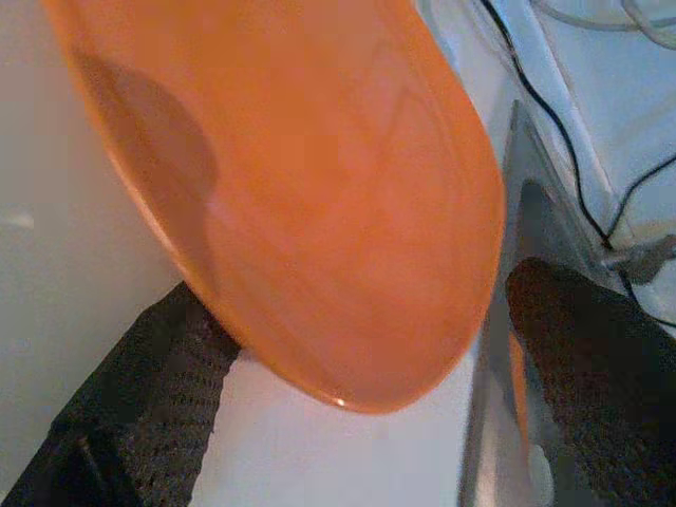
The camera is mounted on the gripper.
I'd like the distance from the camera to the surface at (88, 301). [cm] 8.7
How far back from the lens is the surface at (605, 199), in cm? 51.6
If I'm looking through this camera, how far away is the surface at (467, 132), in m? 0.229
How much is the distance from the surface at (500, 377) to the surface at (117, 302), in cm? 19.0
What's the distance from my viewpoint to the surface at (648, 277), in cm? 47.7
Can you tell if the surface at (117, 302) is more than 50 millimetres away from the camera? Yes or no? Yes.
